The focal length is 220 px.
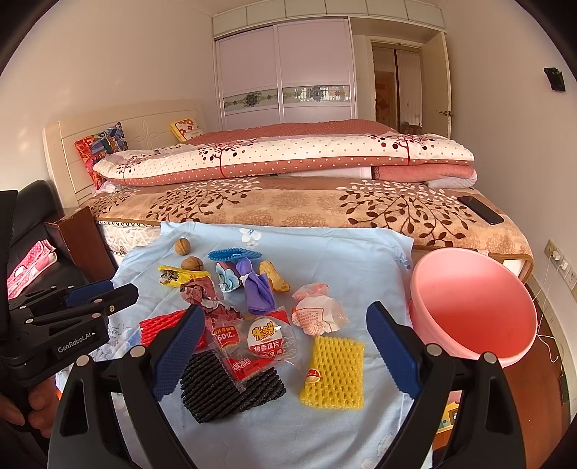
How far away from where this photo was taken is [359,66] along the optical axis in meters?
2.092

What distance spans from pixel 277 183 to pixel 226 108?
8.487ft

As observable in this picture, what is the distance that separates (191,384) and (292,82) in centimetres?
283.3

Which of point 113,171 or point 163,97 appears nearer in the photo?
point 113,171

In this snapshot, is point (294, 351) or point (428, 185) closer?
point (294, 351)

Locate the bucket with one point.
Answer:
(475,307)

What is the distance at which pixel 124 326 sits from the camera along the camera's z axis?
0.250m

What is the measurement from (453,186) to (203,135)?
1952mm

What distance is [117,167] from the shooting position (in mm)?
888

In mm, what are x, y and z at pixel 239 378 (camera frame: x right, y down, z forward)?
(-41, 117, 166)

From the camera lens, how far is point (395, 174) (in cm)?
59.8

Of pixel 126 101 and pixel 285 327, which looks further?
pixel 126 101

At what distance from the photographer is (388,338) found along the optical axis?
8.4cm

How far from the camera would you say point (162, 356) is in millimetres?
67

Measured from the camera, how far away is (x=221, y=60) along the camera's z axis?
2.095 metres

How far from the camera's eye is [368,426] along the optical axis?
138 mm

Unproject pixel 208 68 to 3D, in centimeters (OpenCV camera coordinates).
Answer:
(-99.9, -227.5, 205.9)

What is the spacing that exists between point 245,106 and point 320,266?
2822mm
